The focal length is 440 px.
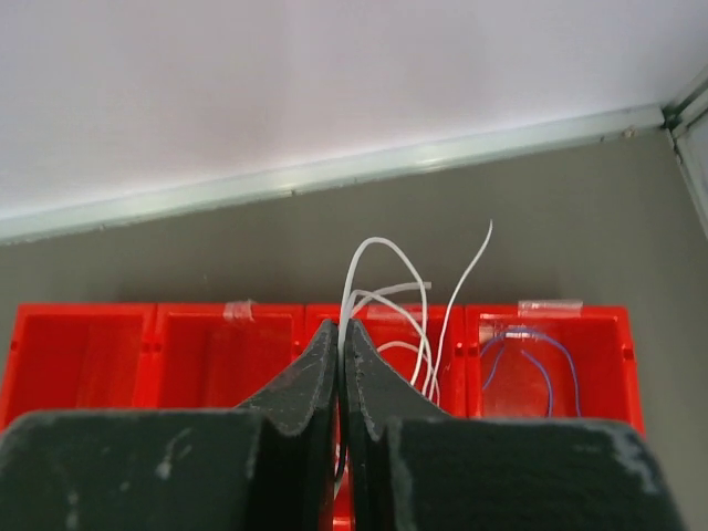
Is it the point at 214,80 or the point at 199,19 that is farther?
the point at 214,80

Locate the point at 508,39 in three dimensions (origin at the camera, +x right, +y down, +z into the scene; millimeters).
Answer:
(121, -180, 336)

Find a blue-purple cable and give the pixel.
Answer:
(531, 360)

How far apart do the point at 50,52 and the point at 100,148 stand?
0.365ft

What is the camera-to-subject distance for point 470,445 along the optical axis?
32 mm

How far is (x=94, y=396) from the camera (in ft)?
1.33

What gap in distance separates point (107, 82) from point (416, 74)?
240mm

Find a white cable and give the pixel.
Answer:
(393, 289)

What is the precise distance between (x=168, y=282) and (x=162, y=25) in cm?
23.8

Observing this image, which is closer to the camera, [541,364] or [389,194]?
[541,364]

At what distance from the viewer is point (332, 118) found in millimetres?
400

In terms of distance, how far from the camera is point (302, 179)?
1.492 feet

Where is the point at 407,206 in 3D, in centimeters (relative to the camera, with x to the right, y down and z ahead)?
(5.4, -6.3, 43.5)

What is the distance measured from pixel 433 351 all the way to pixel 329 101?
23.3cm

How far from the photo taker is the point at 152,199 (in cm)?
46.5

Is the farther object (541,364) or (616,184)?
(616,184)

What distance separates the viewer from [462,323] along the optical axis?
1.061 ft

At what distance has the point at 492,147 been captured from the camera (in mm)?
448

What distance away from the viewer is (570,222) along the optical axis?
41.8 centimetres
